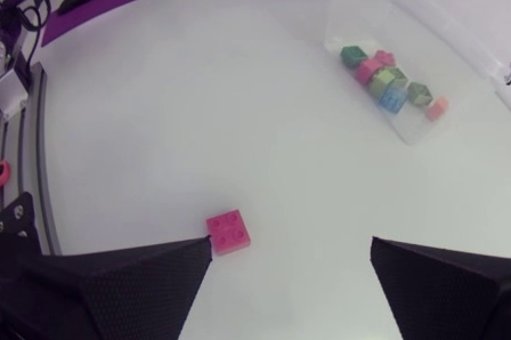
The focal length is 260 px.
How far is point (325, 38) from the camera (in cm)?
38.6
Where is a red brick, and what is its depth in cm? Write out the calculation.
Location: (228, 232)
Endpoints: (221, 213), (233, 250)
Size in the image = √((233 - 221)² + (250 - 213)²) = 39 px
True size ≈ 3.4 cm
Depth = focal length × true size / size in the image = 260 × 3.4 / 39 = 22.7 cm
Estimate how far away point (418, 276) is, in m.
0.076
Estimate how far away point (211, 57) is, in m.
0.338
